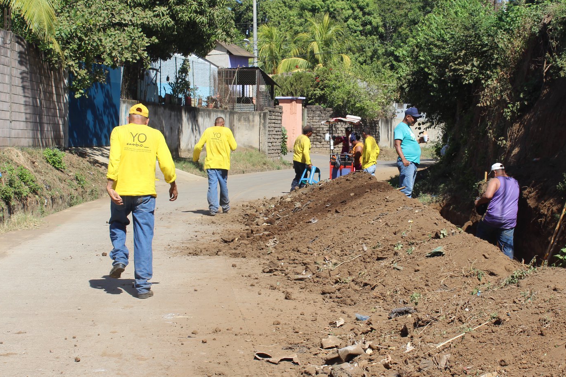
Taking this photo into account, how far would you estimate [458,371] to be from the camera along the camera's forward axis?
4.49 meters

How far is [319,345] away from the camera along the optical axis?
550cm

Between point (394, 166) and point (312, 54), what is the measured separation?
18.5 m

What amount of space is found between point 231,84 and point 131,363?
33.4m

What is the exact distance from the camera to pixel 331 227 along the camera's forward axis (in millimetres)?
10035

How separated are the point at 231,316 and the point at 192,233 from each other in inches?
194

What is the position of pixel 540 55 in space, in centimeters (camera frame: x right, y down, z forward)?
(468, -242, 1196)

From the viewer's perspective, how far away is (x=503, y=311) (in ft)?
16.5

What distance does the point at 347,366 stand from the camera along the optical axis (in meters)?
4.83

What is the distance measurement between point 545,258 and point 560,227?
1.65 ft

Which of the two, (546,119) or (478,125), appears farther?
(478,125)

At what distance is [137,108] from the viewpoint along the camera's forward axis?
7.24 meters

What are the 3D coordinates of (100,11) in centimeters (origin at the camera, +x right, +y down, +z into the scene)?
(-488, -476, 1845)

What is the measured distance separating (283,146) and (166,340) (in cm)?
3396

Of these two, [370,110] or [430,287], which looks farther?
[370,110]

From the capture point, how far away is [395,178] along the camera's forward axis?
2053 centimetres

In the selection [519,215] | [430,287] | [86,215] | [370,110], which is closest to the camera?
[430,287]

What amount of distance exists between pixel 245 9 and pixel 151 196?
6105 centimetres

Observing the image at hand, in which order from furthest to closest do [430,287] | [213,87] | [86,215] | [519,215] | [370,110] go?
[370,110]
[213,87]
[86,215]
[519,215]
[430,287]

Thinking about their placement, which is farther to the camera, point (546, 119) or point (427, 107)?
point (427, 107)

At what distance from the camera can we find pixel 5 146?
45.4 ft

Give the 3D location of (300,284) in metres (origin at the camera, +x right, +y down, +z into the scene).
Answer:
(0.20, 1.12, 7.83)

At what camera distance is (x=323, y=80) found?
47.1m
